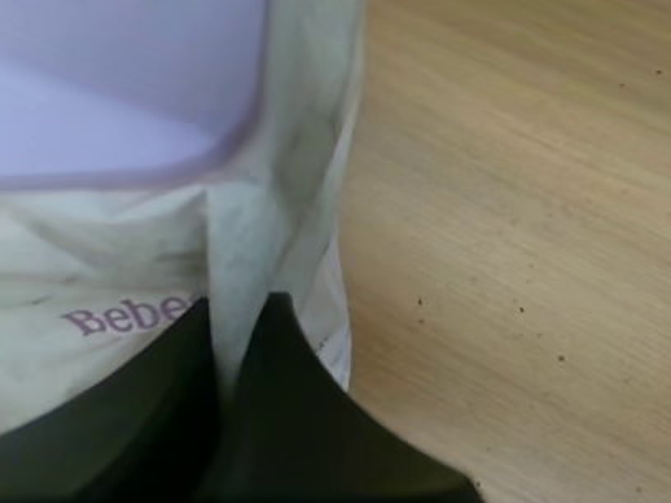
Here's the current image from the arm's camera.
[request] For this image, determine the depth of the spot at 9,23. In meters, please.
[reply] It's 0.10 m away.
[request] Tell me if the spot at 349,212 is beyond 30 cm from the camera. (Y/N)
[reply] N.
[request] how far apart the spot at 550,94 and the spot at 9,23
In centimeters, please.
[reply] About 16 cm.
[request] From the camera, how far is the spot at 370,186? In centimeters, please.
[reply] The depth is 18 cm.
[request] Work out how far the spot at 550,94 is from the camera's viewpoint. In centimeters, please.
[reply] 21 cm or so.
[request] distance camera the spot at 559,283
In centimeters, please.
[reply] It's about 18 cm away.
